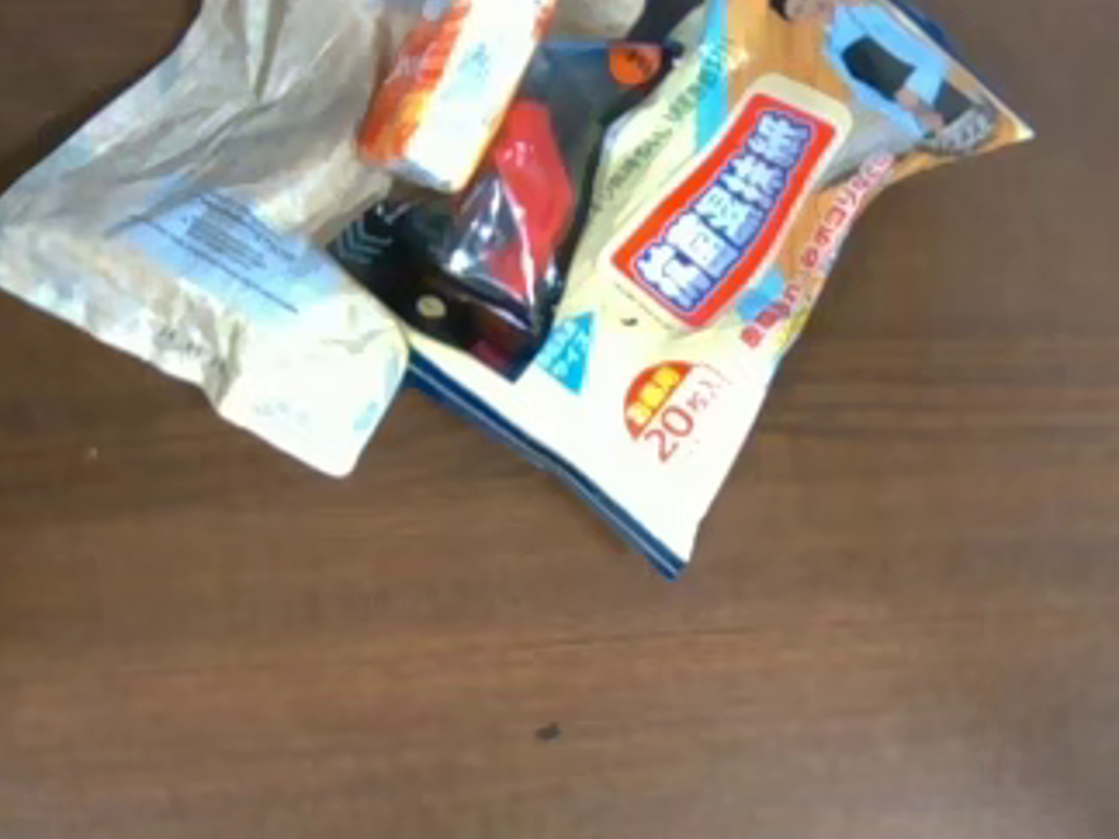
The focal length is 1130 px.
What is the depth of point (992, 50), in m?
0.454
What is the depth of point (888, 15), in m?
0.387
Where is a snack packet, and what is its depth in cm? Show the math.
Position in the image: (815, 102)
Edge pixels: (535, 456), (896, 8)
Size in pixels = √((896 − 535)² + (456 − 8)²) = 575 px
Actual size ≈ 19.9 cm
Depth = focal length × actual size / size in pixels = 1130 × 19.9 / 575 = 39.1 cm
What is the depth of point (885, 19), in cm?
38.7
